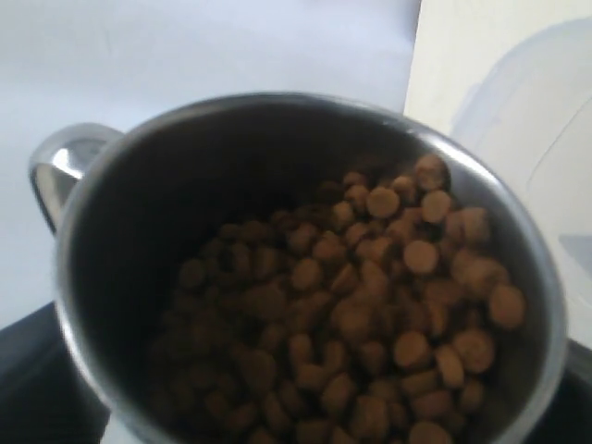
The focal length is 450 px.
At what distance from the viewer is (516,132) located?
0.33 m

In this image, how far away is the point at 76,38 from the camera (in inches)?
12.41

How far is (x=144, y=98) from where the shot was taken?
336 mm

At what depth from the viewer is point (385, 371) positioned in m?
0.07

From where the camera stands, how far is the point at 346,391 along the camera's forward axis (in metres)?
0.06

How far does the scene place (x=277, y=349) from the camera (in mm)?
77

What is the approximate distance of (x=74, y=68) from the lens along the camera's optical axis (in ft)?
1.03

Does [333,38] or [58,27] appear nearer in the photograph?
[58,27]

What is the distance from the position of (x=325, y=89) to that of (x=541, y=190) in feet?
0.63

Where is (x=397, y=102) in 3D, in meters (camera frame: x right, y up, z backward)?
(0.099, 0.095, -0.438)

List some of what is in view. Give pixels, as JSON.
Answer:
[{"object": "steel mug", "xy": [93, 185]}]

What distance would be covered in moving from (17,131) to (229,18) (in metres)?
0.17

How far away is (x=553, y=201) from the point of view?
0.970 ft

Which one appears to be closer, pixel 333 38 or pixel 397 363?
pixel 397 363

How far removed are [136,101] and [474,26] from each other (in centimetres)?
27.1

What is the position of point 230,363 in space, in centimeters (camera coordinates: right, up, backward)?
(-1.0, -2.6, -7.3)

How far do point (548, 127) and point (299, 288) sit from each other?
279 mm

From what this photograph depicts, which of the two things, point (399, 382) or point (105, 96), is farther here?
point (105, 96)
